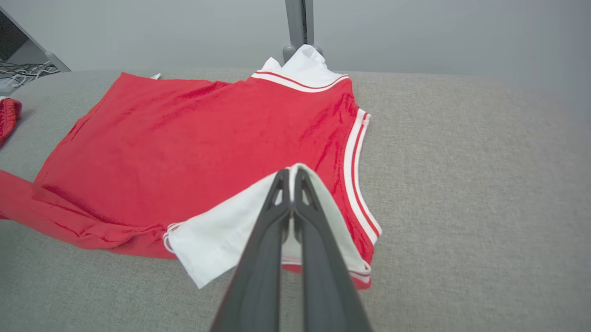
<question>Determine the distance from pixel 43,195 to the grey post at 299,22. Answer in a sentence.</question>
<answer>The grey post at 299,22 lies at a distance from pixel 43,195 of about 22.7 inches.</answer>
